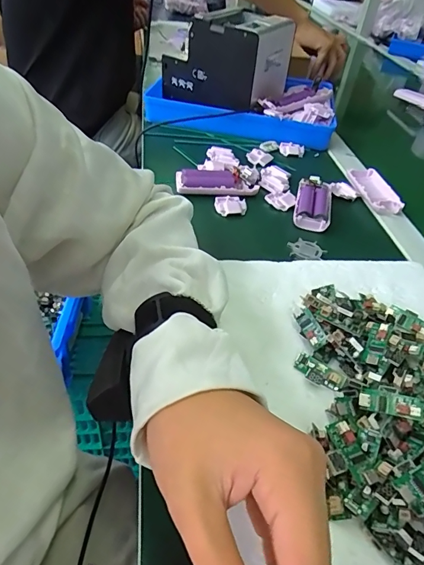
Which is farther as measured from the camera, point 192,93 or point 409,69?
point 409,69

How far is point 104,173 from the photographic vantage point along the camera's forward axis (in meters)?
0.302

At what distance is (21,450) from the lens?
1.051ft

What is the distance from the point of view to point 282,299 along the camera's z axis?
0.377 m

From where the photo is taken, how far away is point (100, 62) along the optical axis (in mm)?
884

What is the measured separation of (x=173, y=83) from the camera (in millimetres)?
697

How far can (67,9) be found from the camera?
828mm

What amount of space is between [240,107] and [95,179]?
44.0 cm

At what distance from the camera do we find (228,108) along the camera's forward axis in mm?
643

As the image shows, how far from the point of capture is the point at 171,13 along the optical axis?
1.282 metres

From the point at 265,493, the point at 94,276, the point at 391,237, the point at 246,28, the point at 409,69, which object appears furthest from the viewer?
the point at 409,69

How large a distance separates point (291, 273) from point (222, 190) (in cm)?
16.5

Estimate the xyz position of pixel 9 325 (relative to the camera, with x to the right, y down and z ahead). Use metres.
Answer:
(-0.139, 0.030, 0.281)

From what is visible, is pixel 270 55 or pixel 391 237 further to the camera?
pixel 270 55

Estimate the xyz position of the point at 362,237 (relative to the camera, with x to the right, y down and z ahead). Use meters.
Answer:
(0.184, -0.055, 0.499)

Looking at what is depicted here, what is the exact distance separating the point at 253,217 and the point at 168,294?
259 millimetres

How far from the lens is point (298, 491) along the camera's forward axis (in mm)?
162

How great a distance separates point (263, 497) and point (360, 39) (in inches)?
62.29

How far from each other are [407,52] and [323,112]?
2.505ft

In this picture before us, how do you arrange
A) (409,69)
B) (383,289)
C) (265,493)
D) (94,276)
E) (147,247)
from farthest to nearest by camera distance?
(409,69) > (383,289) > (94,276) > (147,247) > (265,493)

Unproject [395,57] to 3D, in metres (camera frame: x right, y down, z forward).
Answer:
(0.545, -0.668, 1.214)

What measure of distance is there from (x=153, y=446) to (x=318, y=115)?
587 millimetres

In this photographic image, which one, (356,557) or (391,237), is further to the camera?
(391,237)
